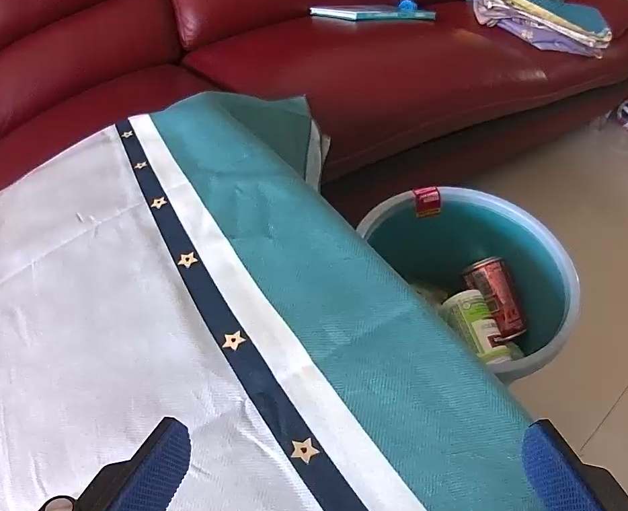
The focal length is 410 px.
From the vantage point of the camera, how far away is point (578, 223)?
3.313 ft

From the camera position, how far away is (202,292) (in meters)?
0.300

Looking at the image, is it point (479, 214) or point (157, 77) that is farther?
point (157, 77)

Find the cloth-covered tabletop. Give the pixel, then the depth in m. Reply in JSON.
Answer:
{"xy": [95, 309], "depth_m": 0.298}

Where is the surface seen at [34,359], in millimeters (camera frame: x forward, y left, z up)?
(269, 227, -74)

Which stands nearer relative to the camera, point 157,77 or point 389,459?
point 389,459

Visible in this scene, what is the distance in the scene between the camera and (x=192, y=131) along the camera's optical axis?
46.4cm

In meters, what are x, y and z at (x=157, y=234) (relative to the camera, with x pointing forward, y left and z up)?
(0.349, 0.138, 0.021)

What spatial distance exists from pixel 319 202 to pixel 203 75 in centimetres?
65.3

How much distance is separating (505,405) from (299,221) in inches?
8.31

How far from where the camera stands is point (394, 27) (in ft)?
2.906

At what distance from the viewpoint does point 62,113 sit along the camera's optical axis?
0.760 meters

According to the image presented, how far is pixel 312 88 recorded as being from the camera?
2.212 feet

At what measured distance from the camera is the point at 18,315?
0.992 feet

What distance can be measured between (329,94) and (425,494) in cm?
61.8

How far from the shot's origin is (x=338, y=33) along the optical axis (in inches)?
34.09

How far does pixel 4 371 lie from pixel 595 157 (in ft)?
5.549

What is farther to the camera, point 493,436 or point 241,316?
point 241,316
